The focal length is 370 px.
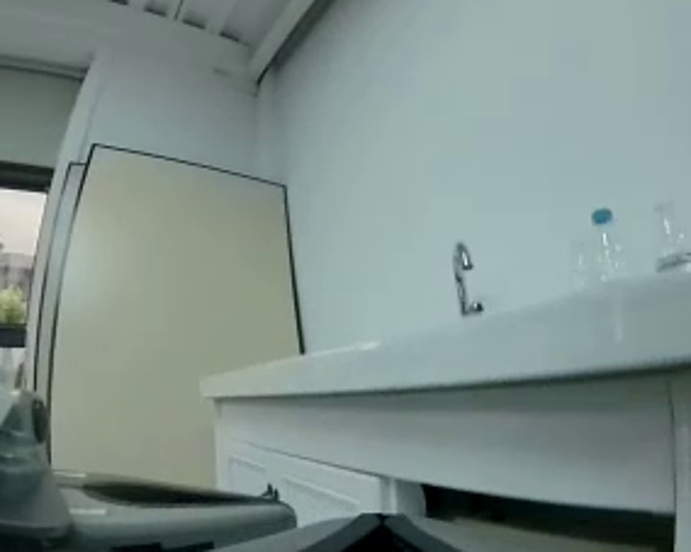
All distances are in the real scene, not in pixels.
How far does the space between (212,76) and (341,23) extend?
3.060 feet

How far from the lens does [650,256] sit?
444 millimetres

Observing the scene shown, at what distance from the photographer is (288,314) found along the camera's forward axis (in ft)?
5.004

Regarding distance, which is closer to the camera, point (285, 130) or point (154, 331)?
point (154, 331)

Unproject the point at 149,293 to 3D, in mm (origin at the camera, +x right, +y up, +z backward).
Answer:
(-699, -44, -1263)

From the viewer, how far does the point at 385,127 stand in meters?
1.240

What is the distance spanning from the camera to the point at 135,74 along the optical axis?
1.915 m

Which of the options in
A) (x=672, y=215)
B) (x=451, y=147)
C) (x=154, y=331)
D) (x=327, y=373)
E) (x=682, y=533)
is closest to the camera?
(x=682, y=533)

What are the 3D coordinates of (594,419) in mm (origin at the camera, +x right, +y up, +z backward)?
(166, -92, -198)

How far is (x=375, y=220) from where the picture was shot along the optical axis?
1204 mm

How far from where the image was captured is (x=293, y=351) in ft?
4.789

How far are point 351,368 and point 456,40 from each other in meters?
1.102

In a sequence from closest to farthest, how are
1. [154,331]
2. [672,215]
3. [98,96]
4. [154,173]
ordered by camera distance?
1. [672,215]
2. [154,331]
3. [154,173]
4. [98,96]

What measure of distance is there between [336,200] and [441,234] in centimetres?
57.8

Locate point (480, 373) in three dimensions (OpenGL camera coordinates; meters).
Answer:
(0.090, -0.064, -0.229)

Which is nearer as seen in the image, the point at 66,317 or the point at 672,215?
the point at 672,215

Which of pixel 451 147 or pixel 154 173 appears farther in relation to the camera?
pixel 154 173

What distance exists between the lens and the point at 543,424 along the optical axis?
8.92 inches

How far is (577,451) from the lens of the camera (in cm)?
20.2

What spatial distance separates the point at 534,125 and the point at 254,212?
1.230 metres

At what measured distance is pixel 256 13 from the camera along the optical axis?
6.722 feet

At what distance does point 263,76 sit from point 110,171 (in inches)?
52.50

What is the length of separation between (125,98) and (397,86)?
1523 mm
